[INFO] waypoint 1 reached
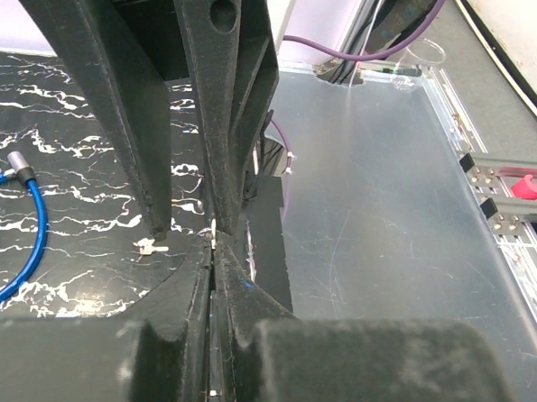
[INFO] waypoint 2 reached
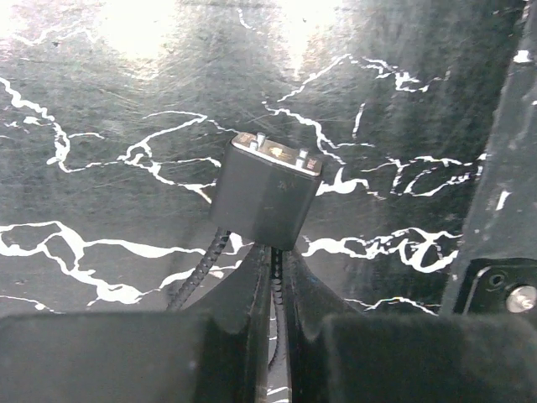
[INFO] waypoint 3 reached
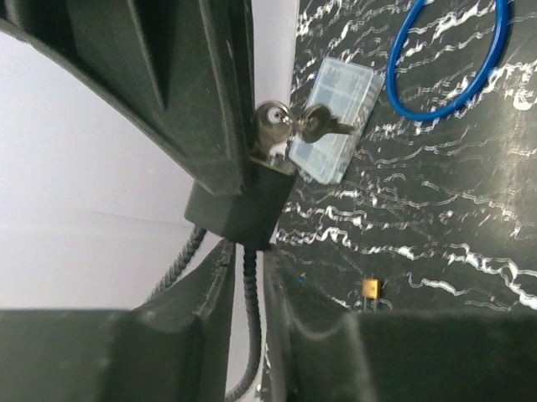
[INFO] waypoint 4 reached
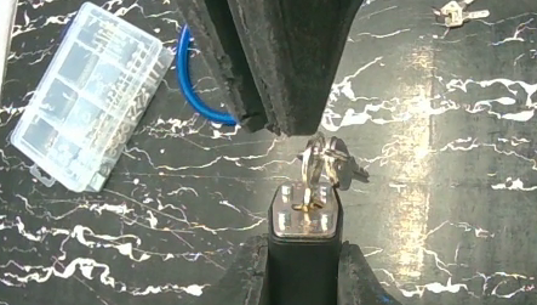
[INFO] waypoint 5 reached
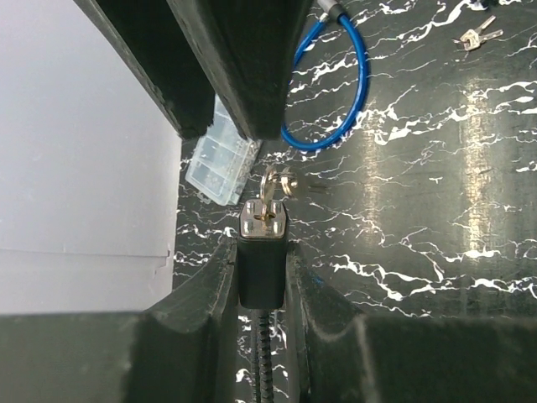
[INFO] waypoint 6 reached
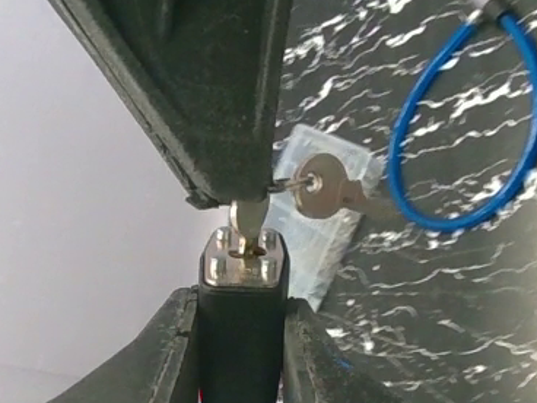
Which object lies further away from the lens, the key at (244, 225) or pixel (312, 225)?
pixel (312, 225)
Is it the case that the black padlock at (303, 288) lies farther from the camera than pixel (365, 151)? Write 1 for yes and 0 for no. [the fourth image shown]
0
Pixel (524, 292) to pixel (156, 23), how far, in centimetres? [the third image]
44.1
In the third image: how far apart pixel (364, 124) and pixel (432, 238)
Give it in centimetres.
22.7
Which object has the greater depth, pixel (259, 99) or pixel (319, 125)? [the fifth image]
pixel (319, 125)
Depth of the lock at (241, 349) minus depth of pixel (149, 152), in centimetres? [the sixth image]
-74.9
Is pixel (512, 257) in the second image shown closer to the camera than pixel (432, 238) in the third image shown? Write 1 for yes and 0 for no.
1
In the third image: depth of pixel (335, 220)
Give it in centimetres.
66.4
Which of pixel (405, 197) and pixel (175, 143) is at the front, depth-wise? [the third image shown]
pixel (175, 143)
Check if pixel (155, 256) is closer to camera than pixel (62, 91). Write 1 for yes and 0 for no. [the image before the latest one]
0
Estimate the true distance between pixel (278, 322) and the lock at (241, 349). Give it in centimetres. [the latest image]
0.9
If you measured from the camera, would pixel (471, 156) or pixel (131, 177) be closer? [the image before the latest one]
pixel (471, 156)
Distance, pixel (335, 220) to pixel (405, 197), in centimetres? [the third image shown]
15.7
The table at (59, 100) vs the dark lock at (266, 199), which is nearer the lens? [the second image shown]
dark lock
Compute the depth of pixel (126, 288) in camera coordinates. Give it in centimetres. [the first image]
51.0
